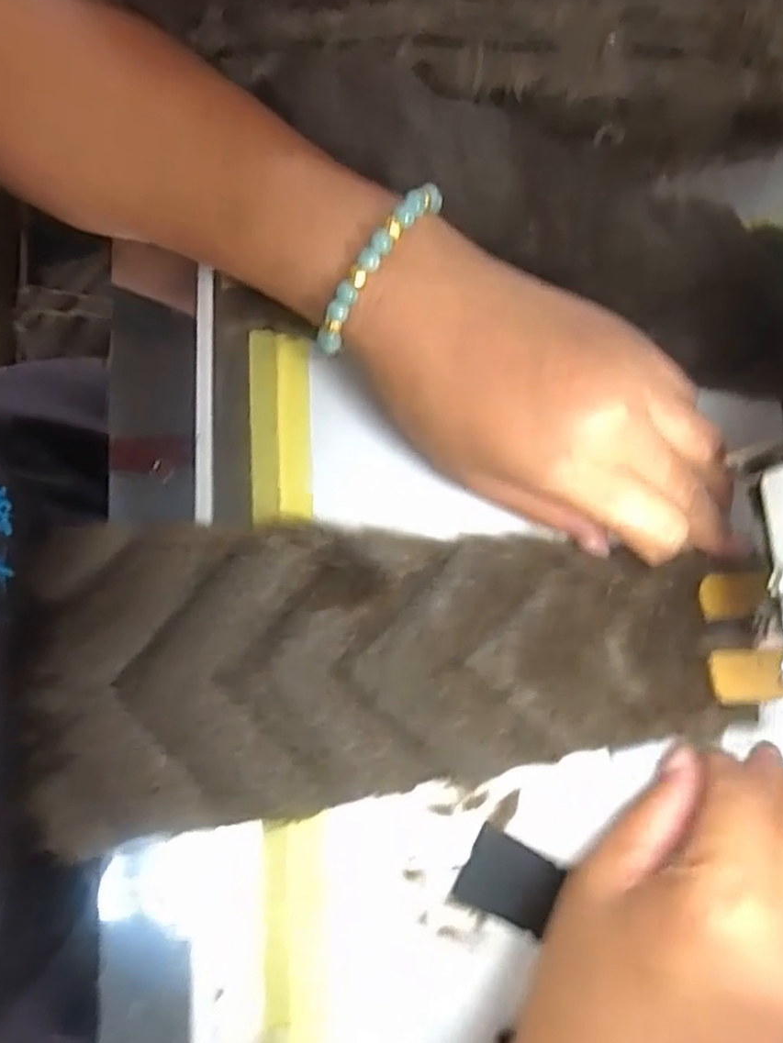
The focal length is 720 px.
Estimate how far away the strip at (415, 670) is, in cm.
26.9
